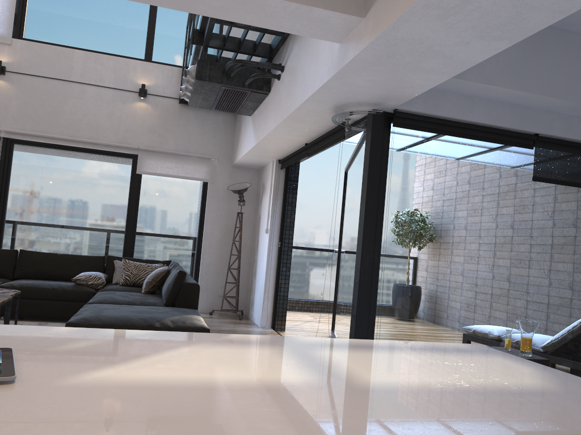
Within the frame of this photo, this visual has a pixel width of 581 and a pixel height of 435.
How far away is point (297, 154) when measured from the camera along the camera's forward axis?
544 centimetres

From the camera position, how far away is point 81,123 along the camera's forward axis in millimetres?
6496

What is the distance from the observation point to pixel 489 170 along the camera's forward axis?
3982 millimetres

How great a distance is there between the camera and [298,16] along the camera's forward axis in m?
2.69

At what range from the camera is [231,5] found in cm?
263

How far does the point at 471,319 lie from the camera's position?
12.8 ft

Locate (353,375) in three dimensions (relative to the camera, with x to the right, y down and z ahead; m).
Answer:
(0.14, 0.34, 1.14)

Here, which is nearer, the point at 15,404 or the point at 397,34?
the point at 15,404

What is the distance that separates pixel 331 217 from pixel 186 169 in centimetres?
3786

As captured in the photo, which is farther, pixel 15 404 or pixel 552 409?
pixel 552 409

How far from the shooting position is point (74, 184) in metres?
6.53

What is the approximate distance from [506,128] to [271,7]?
220 centimetres

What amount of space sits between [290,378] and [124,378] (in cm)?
33

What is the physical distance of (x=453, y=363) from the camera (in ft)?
4.49

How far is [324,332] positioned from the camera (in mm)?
6320

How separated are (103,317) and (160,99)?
396 cm

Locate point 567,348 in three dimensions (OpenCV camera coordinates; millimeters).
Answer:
(2282, 1013, 4142)

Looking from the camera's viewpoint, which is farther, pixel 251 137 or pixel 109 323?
pixel 251 137

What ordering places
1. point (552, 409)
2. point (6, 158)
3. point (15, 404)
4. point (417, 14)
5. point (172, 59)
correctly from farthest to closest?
point (172, 59), point (6, 158), point (417, 14), point (552, 409), point (15, 404)

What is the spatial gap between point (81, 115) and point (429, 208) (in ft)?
15.7

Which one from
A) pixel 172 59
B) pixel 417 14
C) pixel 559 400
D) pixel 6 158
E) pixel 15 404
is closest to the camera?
pixel 15 404

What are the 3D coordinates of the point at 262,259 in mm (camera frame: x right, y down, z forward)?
(-344, 432, 6292)

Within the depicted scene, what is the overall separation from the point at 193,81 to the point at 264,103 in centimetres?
73
